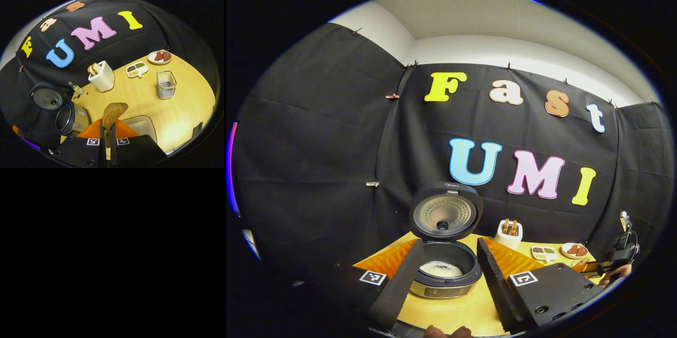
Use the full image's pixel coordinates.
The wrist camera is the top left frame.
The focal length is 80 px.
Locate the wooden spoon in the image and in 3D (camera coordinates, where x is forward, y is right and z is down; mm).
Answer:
(113, 113), at (97, 2, 47)

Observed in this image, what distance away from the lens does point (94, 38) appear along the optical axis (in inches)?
22.58

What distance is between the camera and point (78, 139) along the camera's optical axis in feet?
0.184

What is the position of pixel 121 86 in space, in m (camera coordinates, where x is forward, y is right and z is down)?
(0.501, 0.067, 0.018)

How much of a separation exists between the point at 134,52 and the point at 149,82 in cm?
49.1

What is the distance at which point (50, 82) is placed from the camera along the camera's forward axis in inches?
30.18

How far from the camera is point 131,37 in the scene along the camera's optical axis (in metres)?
0.605

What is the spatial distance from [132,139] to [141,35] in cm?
89.2

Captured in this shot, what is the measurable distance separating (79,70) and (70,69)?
103mm

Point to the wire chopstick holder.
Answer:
(166, 84)

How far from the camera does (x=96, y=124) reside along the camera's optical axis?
0.105 m

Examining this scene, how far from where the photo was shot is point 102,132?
8.3cm

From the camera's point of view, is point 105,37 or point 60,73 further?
point 60,73

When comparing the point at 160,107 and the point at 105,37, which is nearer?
the point at 160,107

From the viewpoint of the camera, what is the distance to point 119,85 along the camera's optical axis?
20.46 inches

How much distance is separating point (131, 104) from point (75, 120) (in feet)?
0.951

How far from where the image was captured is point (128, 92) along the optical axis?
0.437 meters

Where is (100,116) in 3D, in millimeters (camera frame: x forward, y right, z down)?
(398, -62, 215)
